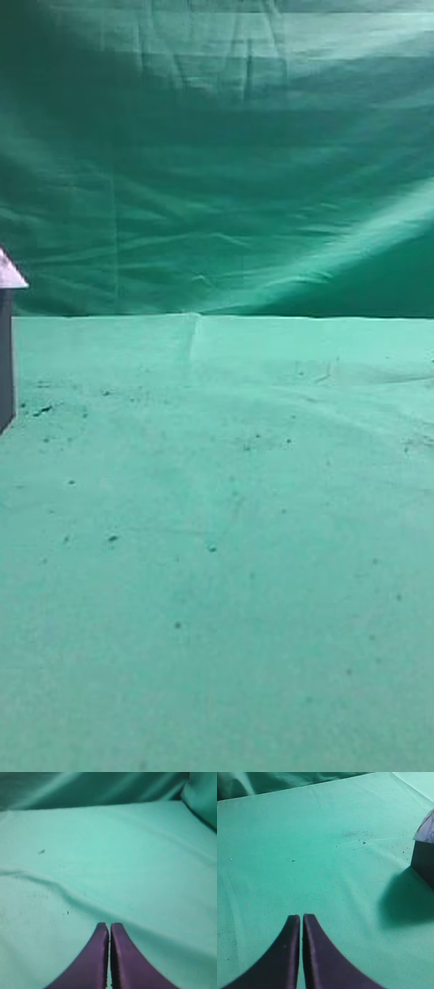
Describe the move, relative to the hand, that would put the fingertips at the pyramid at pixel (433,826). Go 156 millimetres right, 29 millimetres up and 166 millimetres forward.
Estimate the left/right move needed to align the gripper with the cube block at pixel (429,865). 166 millimetres right to line up with the cube block at pixel (429,865).
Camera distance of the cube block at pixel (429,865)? About 290 millimetres from the camera.
